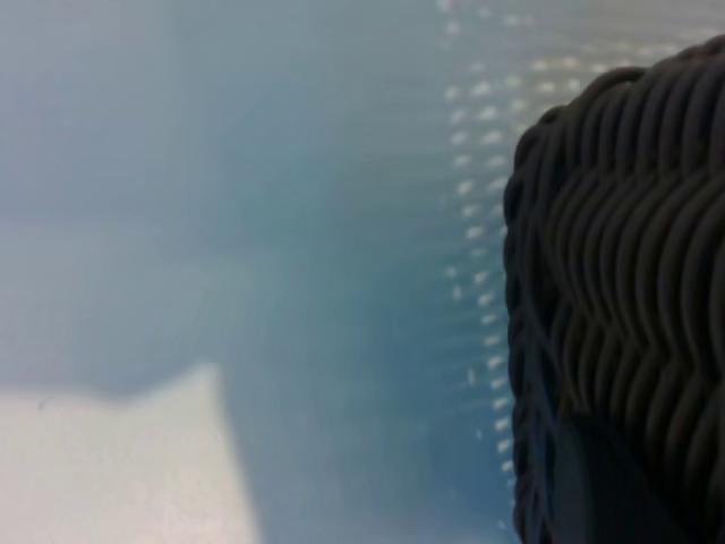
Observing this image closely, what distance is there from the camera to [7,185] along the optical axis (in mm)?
130

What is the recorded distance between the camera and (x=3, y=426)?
0.141 metres
